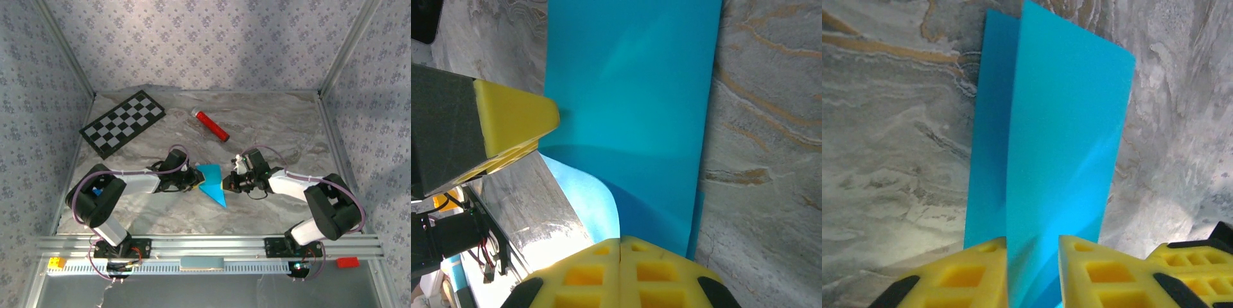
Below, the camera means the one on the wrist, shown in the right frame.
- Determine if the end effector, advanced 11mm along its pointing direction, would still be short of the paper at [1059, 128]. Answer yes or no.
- Yes
